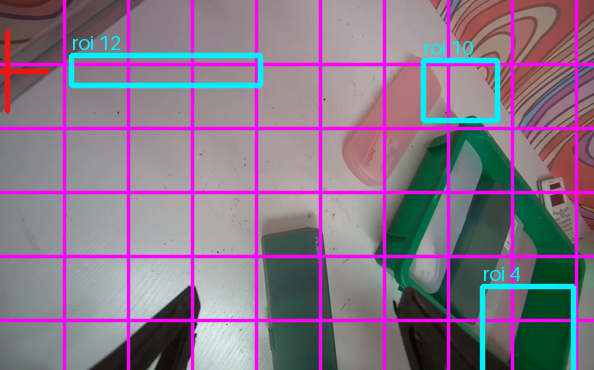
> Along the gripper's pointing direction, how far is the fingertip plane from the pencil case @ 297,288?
about 8.8 centimetres
